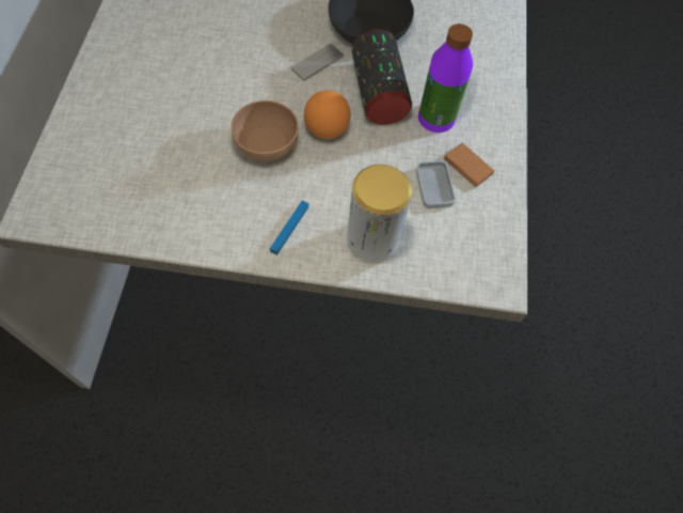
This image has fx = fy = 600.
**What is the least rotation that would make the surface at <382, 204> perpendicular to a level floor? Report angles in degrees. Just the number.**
88

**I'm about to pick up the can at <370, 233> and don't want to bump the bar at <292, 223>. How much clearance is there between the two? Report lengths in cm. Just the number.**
6.1

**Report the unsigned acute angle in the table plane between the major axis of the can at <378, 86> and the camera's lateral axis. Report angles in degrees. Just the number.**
81

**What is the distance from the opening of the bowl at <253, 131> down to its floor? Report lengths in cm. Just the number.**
3.5

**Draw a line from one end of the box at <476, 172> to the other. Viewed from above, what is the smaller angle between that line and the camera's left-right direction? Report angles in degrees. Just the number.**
49

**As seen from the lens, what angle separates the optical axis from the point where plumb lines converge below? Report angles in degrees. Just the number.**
27

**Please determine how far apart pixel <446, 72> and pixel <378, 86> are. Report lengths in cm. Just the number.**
9.6

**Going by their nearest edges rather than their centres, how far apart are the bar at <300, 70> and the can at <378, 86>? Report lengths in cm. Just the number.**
2.4

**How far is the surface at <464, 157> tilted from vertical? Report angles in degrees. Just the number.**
90

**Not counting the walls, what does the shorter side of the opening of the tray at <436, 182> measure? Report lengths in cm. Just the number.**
3.8

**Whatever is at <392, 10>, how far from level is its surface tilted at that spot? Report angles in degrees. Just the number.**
43

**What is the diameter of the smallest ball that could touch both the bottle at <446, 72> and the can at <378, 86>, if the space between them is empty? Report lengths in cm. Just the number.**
1.5

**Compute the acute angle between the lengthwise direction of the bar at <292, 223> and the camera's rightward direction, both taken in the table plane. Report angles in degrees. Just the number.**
62

